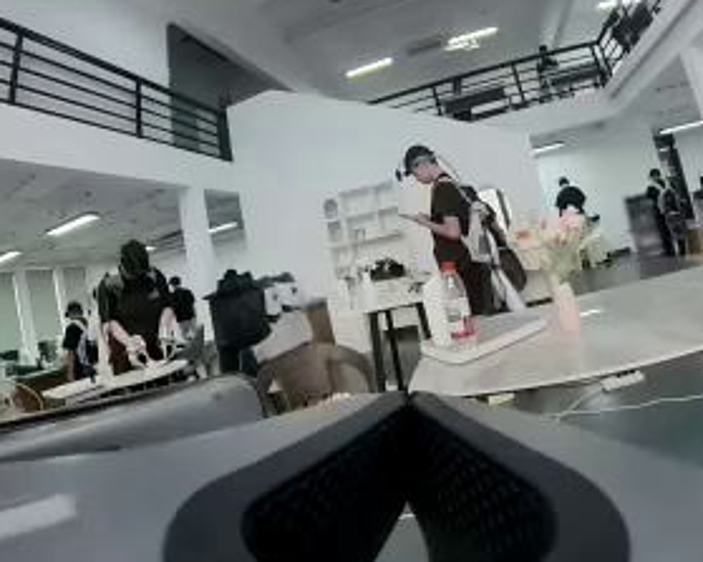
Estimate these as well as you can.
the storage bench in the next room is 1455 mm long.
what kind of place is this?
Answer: it's a bright, open indoor workspace with white walls and an upper level behind black railings.
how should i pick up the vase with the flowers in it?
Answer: gently, keeping it upright
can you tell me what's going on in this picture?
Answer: several people in dark clothes are standing around a big white indoor space with tables, shelves and a railed upper level, and some of them are wearing gear on their heads or backs.
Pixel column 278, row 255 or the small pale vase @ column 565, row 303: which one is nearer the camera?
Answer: the small pale vase @ column 565, row 303
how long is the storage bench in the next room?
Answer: 1455 mm
